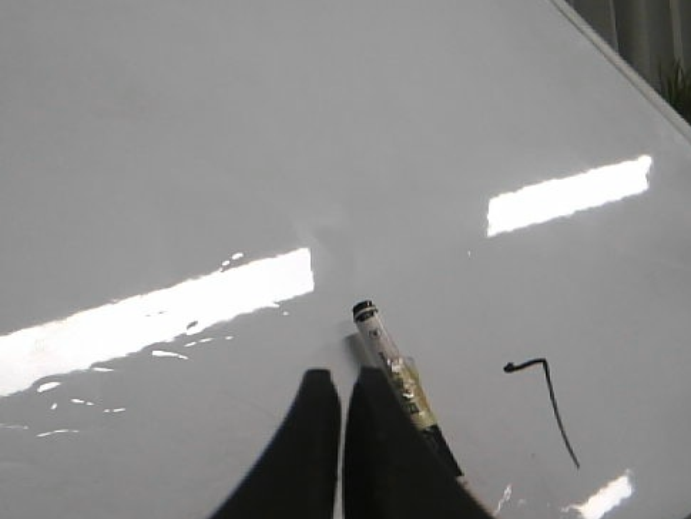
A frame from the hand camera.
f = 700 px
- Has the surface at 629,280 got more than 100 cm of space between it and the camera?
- no
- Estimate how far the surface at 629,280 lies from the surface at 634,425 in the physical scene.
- 11.9 cm
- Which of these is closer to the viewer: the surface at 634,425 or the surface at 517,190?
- the surface at 634,425
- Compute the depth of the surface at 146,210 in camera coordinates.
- 40.8 cm
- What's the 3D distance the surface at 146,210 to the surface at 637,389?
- 32.5 cm
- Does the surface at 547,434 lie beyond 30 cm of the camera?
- yes
